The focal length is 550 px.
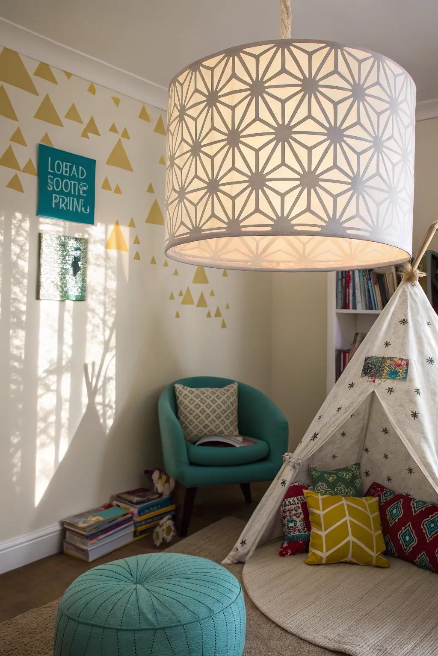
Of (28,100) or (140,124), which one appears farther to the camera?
(140,124)

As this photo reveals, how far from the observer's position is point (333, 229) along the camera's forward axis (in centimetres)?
105

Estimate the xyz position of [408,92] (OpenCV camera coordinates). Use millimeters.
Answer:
(402, -501, 1165)

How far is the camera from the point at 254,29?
2607 mm

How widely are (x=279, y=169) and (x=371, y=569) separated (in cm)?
209

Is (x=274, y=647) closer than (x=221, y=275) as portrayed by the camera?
Yes

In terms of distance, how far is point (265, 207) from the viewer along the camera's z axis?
1058 mm

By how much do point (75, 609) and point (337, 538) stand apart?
4.30 ft

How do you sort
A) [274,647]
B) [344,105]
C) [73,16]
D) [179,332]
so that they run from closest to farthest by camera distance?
[344,105] < [274,647] < [73,16] < [179,332]

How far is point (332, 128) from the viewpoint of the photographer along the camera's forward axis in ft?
3.45

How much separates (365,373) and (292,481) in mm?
640

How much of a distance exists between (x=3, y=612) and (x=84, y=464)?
0.89 m

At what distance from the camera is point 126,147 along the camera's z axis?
3.23 metres

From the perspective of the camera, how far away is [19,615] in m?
2.24

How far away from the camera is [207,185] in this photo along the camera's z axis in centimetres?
112

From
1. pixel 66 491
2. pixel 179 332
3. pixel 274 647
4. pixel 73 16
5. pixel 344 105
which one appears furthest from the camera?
pixel 179 332

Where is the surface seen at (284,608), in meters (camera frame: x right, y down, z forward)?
(0.26, 1.12, 2.19)

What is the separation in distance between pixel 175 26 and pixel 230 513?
8.83 feet

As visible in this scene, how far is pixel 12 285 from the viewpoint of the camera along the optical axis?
2.67 m

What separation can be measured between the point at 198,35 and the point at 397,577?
8.79 ft

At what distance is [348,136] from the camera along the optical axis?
1061 millimetres

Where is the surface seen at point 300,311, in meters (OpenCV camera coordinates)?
(0.63, -0.13, 4.24)

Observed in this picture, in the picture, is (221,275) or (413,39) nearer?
(413,39)
